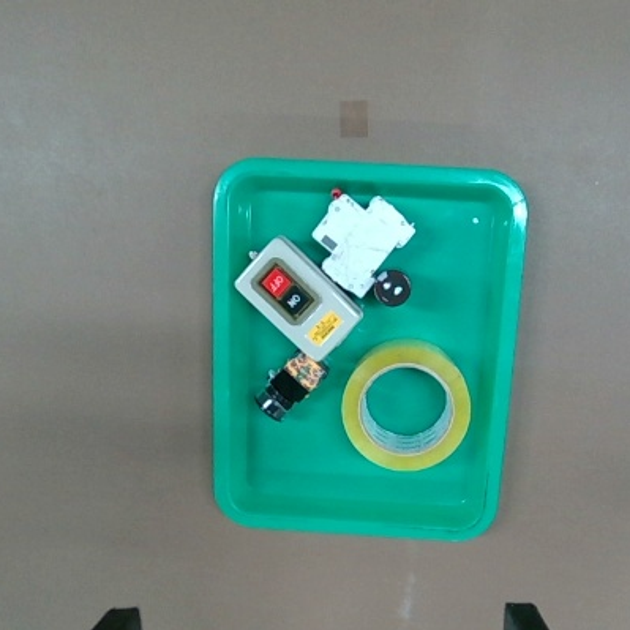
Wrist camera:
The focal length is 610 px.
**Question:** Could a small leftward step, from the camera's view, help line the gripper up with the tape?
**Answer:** no

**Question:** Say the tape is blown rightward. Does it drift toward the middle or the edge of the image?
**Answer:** the edge

